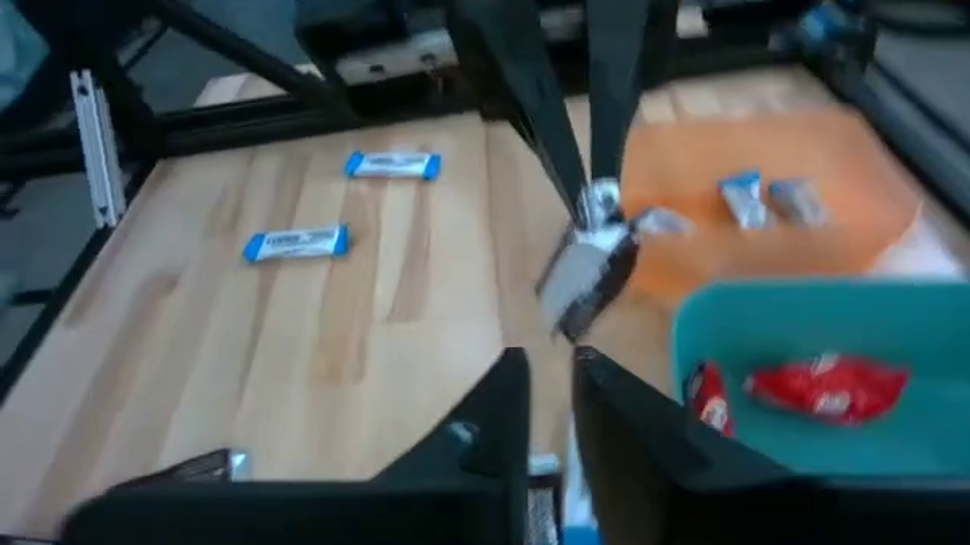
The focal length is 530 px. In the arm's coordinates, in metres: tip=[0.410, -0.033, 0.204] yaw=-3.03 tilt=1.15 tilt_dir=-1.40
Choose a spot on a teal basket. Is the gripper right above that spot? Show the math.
Teal basket: at (945, 330)
Where the gripper would land: below the image
Gap right in the image ≈ 0.206 m
Gap up in the image ≈ 0.122 m
Image right, in the arm's axes = (cos(yaw), sin(yaw)) = (cos(-3.03), sin(-3.03)) = (-0.994, -0.111)
Image up, in the arm's axes = (-sin(yaw), cos(yaw)) = (0.111, -0.994)
Move = gap right × image right + gap up × image up = 0.206 × (-0.994, -0.111) + 0.122 × (0.111, -0.994) = (-0.191, -0.144) m
Goal = tip + move = (0.410, -0.033) + (-0.191, -0.144) = (0.219, -0.177) m
Distance to move = √((-0.191)² + (-0.144)²) = 0.239 m
Lined up (within 0.02 m)? 0.239 ≥ 0.02, so no
